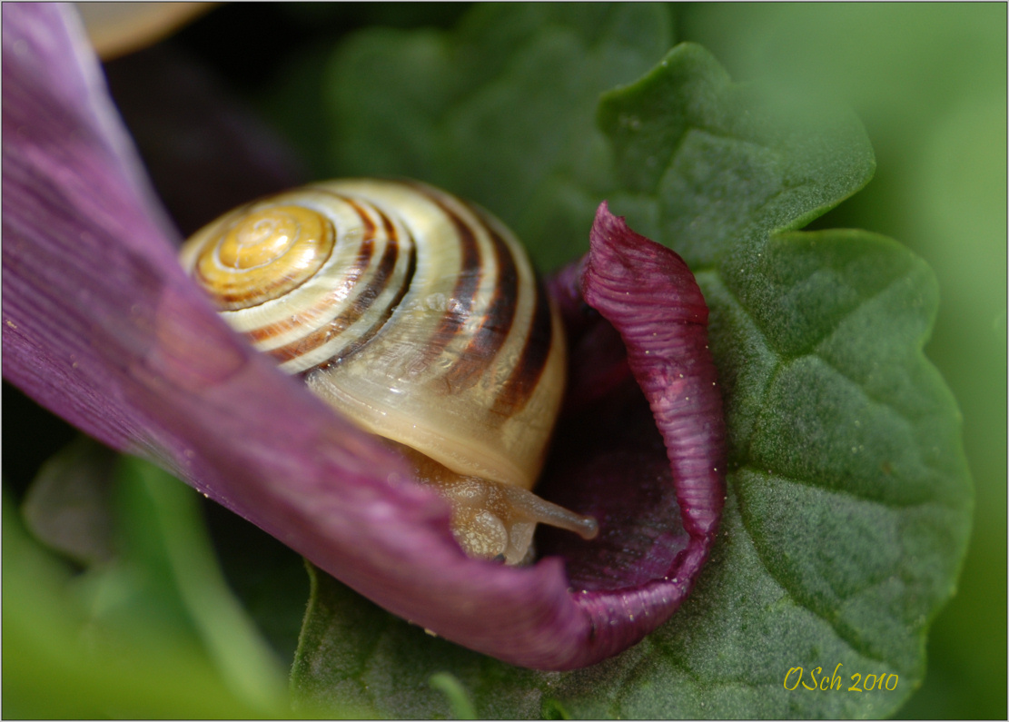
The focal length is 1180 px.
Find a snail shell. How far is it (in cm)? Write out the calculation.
Position in the image: (406, 336)
Edges: (261, 200), (593, 520)
Apparent size = √((593 − 261)² + (520 − 200)²) = 461 px
Actual size ≈ 2.2 cm
Depth = focal length × actual size ÷ apparent size = 1180 × 2.2 ÷ 461 = 5.6 cm
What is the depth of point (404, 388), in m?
0.055
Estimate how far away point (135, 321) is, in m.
0.045
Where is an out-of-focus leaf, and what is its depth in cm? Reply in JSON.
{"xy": [74, 502], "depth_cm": 6.5}
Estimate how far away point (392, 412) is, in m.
0.056
